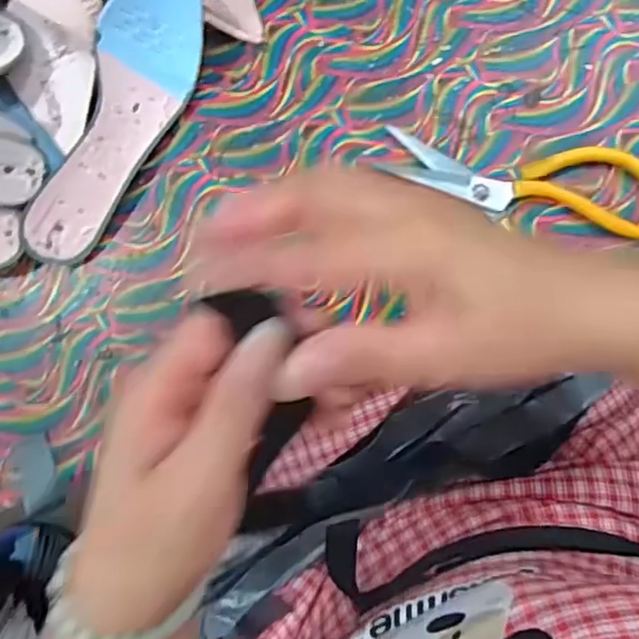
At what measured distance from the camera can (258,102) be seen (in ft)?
1.360

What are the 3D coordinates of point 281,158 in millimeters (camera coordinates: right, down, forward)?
(-26, -116, 414)

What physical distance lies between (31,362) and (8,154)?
142mm

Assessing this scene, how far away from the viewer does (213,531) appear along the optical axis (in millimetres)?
243

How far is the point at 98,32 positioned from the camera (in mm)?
390

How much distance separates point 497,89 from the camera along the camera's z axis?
0.382m

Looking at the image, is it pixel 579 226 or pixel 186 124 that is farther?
pixel 186 124

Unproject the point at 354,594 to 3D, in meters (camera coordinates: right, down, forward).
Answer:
(0.026, 0.168, 0.411)

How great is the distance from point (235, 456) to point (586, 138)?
307mm

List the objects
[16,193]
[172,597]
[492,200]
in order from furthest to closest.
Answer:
[16,193]
[492,200]
[172,597]

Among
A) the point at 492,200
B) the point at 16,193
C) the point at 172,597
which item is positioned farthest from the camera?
the point at 16,193

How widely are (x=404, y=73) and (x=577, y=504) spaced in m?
0.316

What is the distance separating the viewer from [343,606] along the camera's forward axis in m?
0.424

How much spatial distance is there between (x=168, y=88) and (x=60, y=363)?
20.5 cm

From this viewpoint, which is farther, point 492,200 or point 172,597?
point 492,200

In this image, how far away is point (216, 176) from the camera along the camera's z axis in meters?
0.420

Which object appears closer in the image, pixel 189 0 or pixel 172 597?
pixel 172 597

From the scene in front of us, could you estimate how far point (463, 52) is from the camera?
385mm

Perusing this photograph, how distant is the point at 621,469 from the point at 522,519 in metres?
0.079

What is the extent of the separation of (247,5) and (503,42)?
0.611 feet

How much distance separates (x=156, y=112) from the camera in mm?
418

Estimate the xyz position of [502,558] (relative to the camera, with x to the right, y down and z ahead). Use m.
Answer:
(0.112, 0.139, 0.376)

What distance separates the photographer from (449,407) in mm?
459
